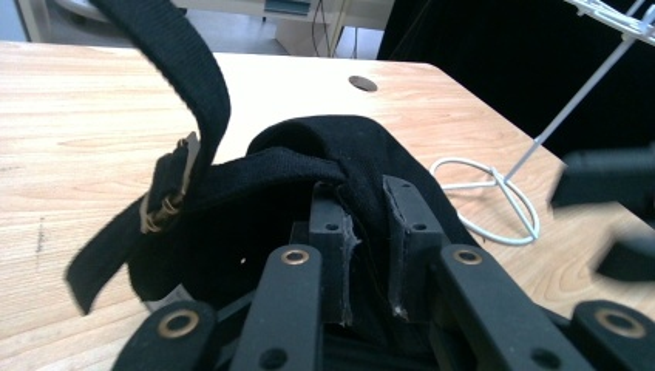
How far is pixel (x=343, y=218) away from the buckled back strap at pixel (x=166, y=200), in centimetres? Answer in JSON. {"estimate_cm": 4.5}
